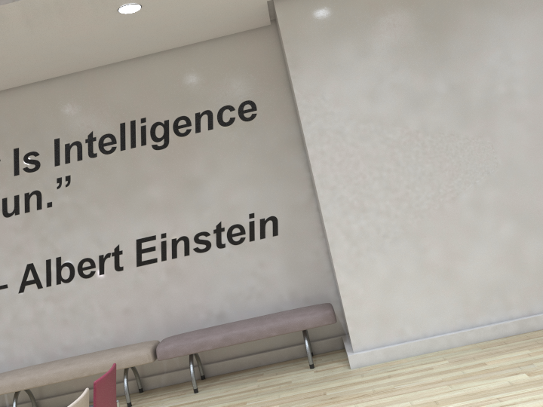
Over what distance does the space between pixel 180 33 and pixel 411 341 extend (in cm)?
370

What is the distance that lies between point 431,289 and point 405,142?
138cm

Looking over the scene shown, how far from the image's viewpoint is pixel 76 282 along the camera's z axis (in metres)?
7.23

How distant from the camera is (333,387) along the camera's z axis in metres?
5.76

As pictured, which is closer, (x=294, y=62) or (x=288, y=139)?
(x=294, y=62)

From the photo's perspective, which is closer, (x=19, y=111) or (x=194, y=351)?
(x=194, y=351)

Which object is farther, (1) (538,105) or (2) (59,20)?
(1) (538,105)

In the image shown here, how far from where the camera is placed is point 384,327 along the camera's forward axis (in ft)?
20.5

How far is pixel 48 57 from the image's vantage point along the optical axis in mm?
6369

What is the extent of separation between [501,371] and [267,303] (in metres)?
2.66

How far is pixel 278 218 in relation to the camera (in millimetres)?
7131

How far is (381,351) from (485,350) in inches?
36.0

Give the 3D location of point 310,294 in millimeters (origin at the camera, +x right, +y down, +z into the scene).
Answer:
(412, 966, 7126)

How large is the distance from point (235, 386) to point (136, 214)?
2113mm

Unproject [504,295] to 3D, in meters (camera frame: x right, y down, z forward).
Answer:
(2.14, 0.85, 6.20)

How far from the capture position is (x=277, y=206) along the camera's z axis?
713cm

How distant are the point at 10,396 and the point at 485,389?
5.07m

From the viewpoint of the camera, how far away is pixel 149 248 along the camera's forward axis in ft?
23.6

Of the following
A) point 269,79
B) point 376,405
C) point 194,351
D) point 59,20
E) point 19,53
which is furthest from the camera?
point 269,79

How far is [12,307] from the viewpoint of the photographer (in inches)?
286

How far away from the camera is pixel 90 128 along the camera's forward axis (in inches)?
283

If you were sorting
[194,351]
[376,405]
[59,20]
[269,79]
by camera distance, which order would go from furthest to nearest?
1. [269,79]
2. [194,351]
3. [59,20]
4. [376,405]

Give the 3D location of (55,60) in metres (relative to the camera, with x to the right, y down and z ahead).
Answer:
(-2.12, -1.40, 6.52)
